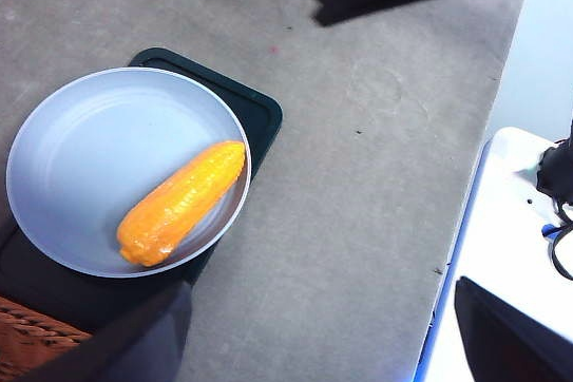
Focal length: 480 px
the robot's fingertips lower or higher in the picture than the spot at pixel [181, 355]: higher
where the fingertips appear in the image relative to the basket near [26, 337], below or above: above
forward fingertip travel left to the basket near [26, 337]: 0.17 m
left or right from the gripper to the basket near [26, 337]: left
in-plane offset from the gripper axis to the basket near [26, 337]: left 0.21 m, down 0.15 m
